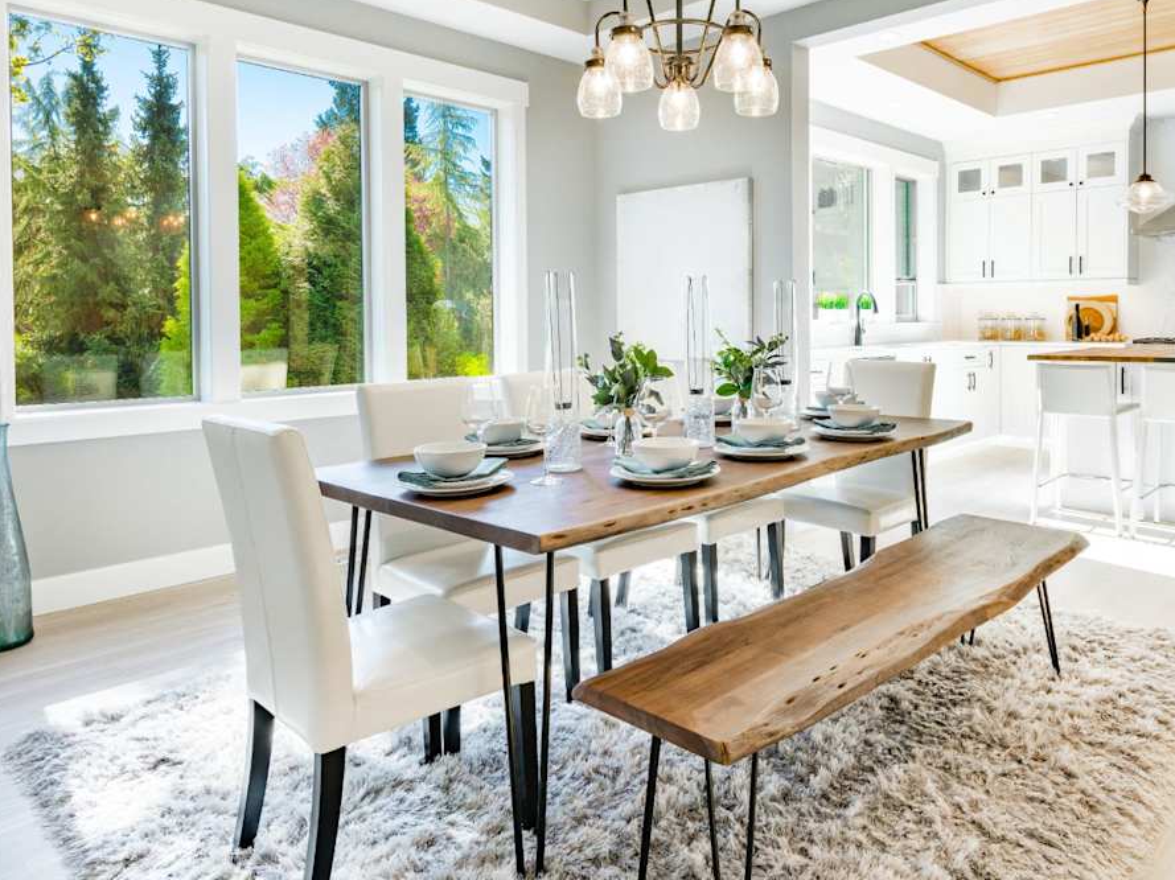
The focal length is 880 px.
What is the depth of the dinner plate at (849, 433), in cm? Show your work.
Edge pixels: (812, 433), (894, 432)
Actual size ≈ 24.5 cm
Size in pixels = √((894 − 812)² + (433 − 432)²) = 82 px
Depth = focal length × actual size ÷ size in pixels = 880 × 24.5 ÷ 82 = 262.9 cm
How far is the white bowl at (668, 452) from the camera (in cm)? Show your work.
Edge pixels: (630, 454), (699, 452)
Actual size ≈ 16.5 cm
Size in pixels = √((699 − 630)² + (454 − 452)²) = 69 px
Depth = focal length × actual size ÷ size in pixels = 880 × 16.5 ÷ 69 = 210.4 cm
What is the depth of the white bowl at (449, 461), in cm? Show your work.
Edge pixels: (413, 456), (485, 451)
Actual size ≈ 16.8 cm
Size in pixels = √((485 − 413)² + (456 − 451)²) = 72 px
Depth = focal length × actual size ÷ size in pixels = 880 × 16.8 ÷ 72 = 205.3 cm
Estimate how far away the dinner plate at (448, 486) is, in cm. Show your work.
Edge pixels: (397, 481), (513, 479)
Actual size ≈ 25.9 cm
Size in pixels = √((513 − 397)² + (481 − 479)²) = 116 px
Depth = focal length × actual size ÷ size in pixels = 880 × 25.9 ÷ 116 = 196.5 cm
